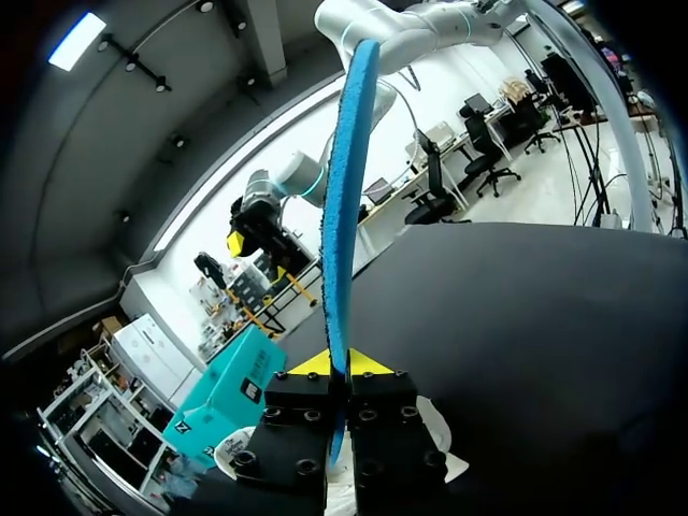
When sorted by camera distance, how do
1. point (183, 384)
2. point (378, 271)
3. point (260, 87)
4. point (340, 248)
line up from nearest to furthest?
point (340, 248) < point (378, 271) < point (183, 384) < point (260, 87)

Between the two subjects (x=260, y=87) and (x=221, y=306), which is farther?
(x=221, y=306)

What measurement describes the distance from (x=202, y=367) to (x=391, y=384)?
142.94 inches

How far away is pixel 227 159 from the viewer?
8.259 feet

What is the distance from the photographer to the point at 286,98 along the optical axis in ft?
8.312

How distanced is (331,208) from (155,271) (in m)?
4.418

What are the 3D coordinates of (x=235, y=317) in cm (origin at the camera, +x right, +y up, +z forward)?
(-164.6, -83.8, 319.6)

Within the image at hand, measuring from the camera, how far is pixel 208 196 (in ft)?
9.822

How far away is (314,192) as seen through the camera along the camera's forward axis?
1.819 feet

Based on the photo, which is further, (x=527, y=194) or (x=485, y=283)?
(x=527, y=194)

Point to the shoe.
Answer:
(435, 431)

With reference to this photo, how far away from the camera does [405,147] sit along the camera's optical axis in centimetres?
307.9

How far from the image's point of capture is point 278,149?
2999 millimetres

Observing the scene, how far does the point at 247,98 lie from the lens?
2.439 m

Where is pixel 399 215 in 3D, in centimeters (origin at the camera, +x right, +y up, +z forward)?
(81.9, 68.7, 311.4)

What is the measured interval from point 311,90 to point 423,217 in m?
2.385

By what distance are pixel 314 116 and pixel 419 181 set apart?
188.4 cm

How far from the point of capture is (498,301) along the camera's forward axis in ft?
0.914

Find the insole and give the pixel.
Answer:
(346, 183)
